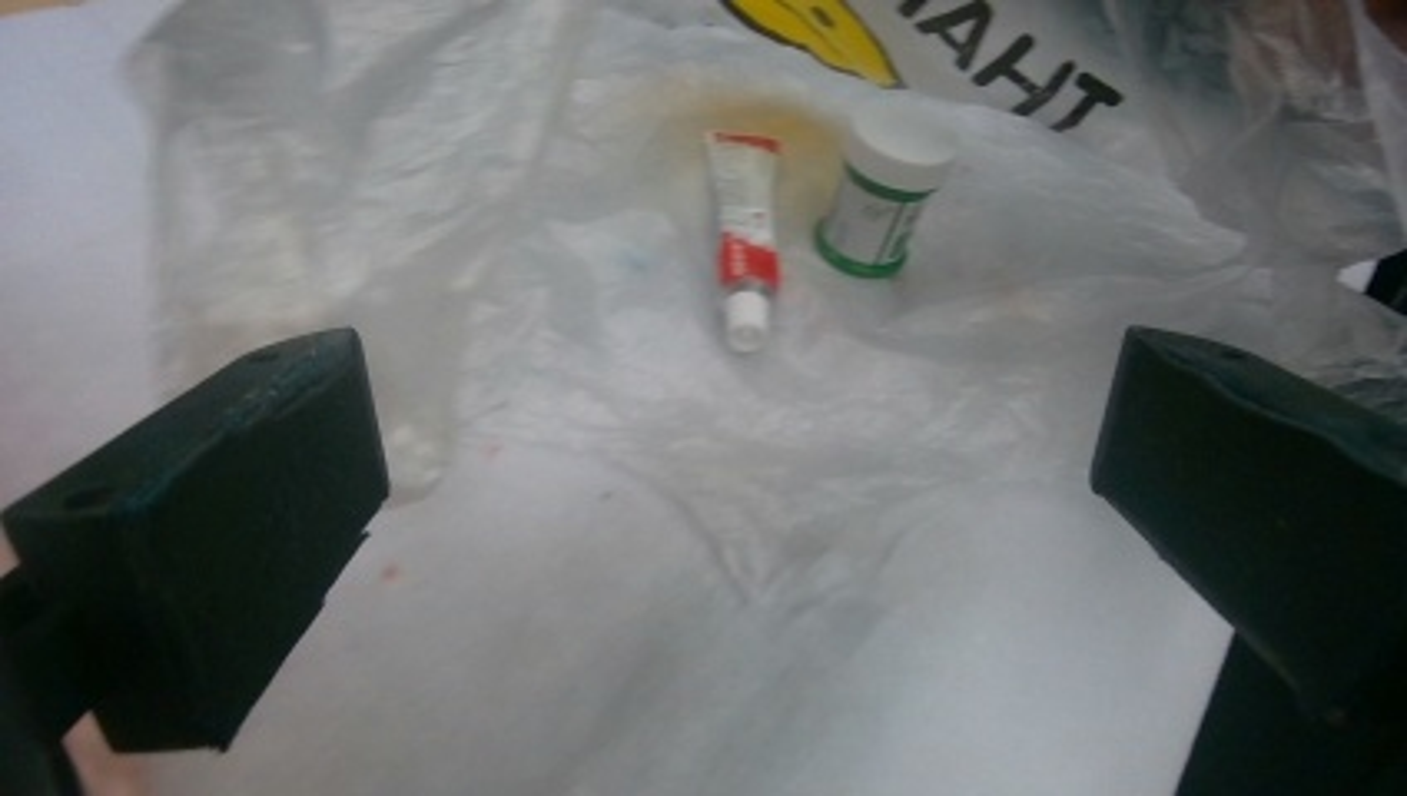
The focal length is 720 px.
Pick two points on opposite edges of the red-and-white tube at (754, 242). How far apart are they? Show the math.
Actual span ≈ 2.0 cm
Edge pixels: (721, 242), (774, 242)
Apparent span = 774 - 721 = 53 px
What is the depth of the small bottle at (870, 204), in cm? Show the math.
Actual span ≈ 6.7 cm
Edge pixels: (839, 269), (920, 102)
Apparent span = sqrt((920 - 839)^2 + (269 - 102)^2) = 186 px
Depth = focal length * actual span / apparent span = 720 * 6.7 / 186 = 25.9 cm
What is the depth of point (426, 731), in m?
0.163
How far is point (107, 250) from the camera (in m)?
0.230
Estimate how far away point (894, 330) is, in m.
0.265
